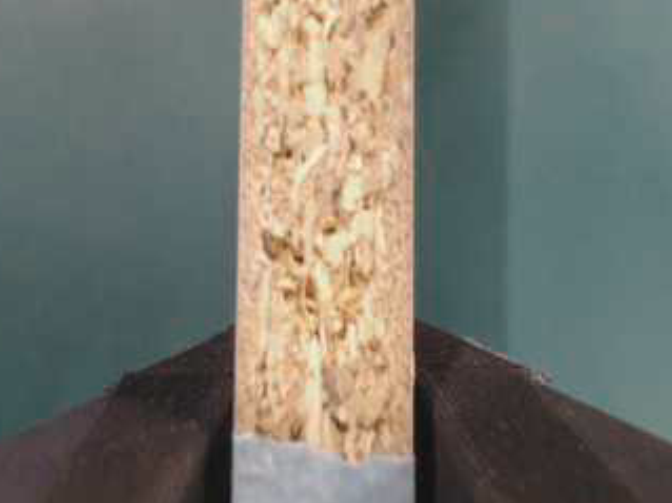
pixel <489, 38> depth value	6 centimetres
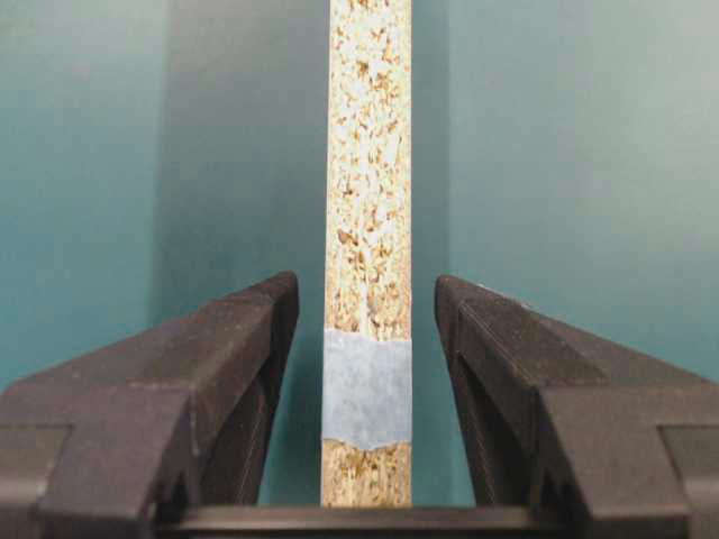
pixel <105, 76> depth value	7 centimetres
